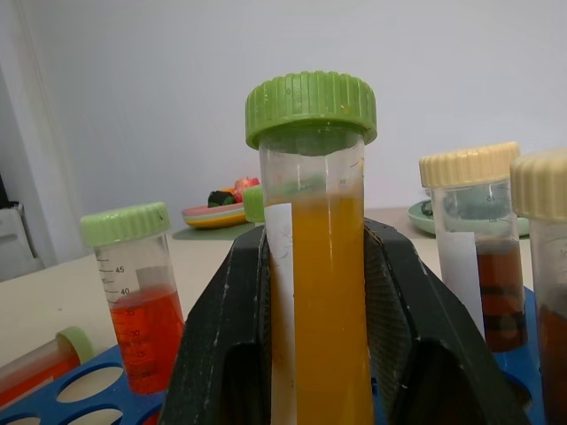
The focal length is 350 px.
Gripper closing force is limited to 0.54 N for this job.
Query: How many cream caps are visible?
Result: Two cream caps are visible.
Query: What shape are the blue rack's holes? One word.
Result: Round
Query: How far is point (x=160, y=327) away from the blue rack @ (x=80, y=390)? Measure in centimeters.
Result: 5.2 cm.
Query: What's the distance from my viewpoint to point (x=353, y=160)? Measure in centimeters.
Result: 8.1 cm.
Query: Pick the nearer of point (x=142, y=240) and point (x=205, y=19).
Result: Point (x=142, y=240).
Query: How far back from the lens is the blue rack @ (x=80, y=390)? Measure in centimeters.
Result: 15.4 cm.
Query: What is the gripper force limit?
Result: The gripper force limit is 0.54 N.
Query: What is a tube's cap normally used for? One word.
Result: Sealing
